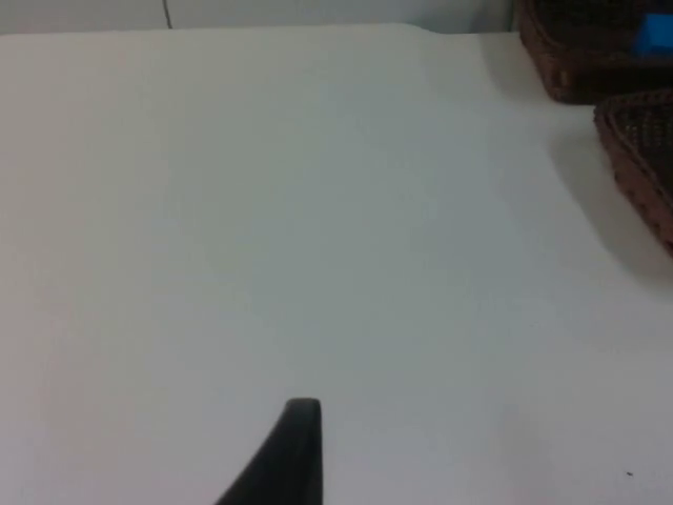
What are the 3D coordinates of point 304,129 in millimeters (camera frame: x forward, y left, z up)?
(623, 35, 130)

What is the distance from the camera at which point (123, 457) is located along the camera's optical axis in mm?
404

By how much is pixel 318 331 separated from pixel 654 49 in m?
0.433

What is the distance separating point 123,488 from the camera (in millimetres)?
391

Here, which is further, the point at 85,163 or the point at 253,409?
the point at 85,163

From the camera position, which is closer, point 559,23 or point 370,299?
point 370,299

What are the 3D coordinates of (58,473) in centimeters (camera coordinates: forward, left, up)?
(39.5, 17.1, -12.7)

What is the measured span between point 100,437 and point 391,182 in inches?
12.48

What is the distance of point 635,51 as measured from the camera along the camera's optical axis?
0.654 m

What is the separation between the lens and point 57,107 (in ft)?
2.078

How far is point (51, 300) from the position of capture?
481 mm

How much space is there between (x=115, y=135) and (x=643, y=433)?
505 mm

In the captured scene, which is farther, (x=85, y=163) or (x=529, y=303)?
(x=85, y=163)

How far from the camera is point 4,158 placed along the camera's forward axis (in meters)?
0.584

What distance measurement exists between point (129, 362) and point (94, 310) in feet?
0.184

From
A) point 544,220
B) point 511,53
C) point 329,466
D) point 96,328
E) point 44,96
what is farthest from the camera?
point 511,53

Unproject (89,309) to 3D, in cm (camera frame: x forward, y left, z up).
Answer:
(47.7, 18.4, -3.3)

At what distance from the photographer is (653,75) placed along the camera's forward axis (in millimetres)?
608

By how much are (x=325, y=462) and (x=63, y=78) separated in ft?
1.615

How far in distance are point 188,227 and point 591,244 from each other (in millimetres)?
333

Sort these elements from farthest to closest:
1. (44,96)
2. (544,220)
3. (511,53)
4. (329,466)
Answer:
(511,53), (44,96), (544,220), (329,466)

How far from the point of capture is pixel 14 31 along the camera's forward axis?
28.28 inches

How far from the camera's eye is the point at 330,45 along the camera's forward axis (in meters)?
0.721
